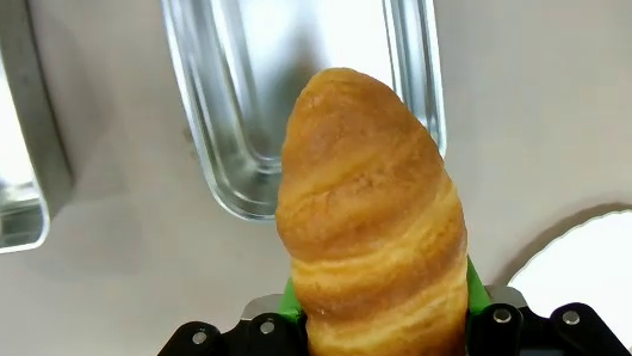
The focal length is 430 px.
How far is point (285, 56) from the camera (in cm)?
25.3
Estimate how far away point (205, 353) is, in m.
0.092
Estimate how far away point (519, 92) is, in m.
0.279
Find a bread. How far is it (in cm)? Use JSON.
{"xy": [370, 221], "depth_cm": 9.8}
